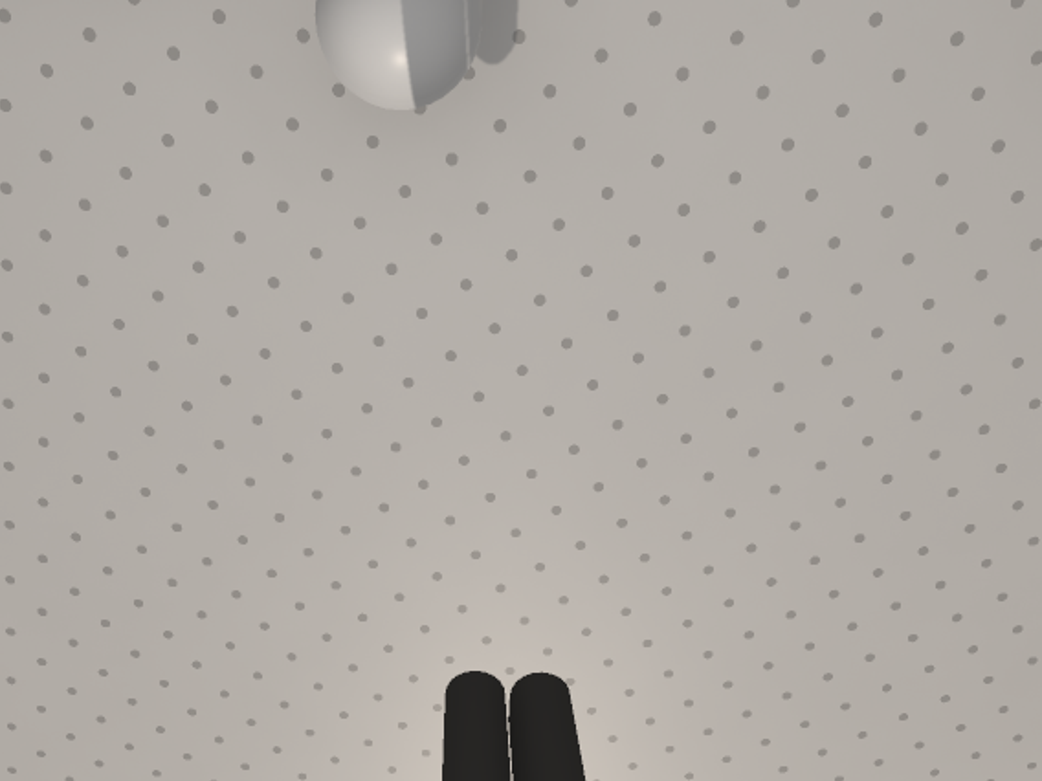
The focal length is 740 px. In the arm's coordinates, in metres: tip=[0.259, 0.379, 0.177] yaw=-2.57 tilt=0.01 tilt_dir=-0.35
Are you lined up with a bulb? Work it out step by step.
Bulb: at (399, 32)
Where the gripper would land: (492, 482)
Offset right in the image ~ -0.025 m
Offset up in the image ~ 0.121 m
Image right, in the arm's axes = (cos(yaw), sin(yaw)) = (cos(-2.57), sin(-2.57)) = (-0.841, -0.541)
Image up, in the arm's axes = (-sin(yaw), cos(yaw)) = (0.541, -0.841)
Move = offset right * image right + offset up * image up = -0.025 * (-0.841, -0.541) + 0.121 * (0.541, -0.841) = (0.086, -0.088) m
New position = tip + move = (0.259, 0.379) + (0.086, -0.088) = (0.345, 0.291) m
Length of the move = sqrt(0.086**2 + (-0.088)**2) = 0.123 m
Lined up (within 0.02 m)? 0.123 >= 0.02, so no
